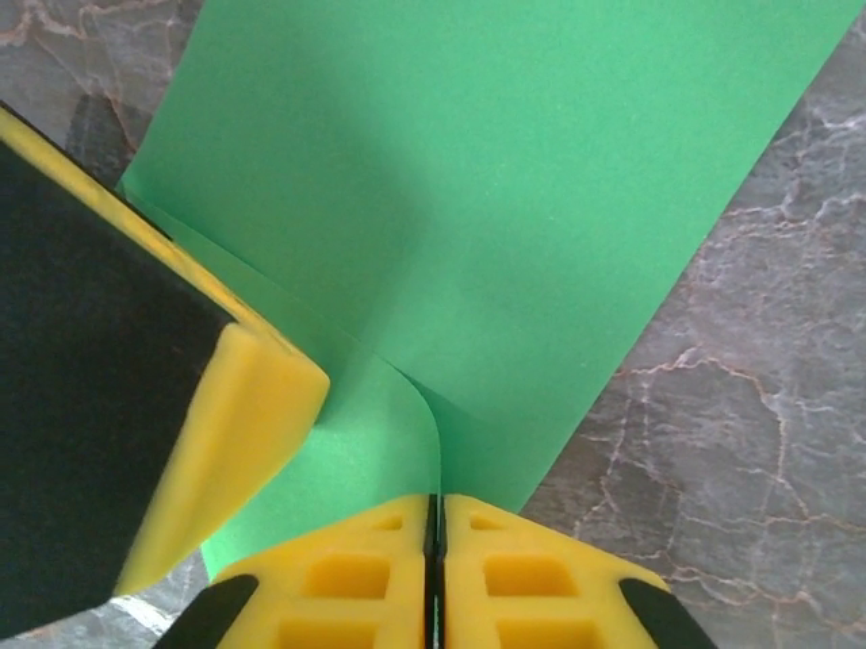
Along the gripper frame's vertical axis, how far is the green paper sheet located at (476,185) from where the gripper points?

54 mm up.

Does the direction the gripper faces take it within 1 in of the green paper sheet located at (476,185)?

No.

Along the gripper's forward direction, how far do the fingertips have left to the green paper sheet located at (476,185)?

Approx. 21 mm.

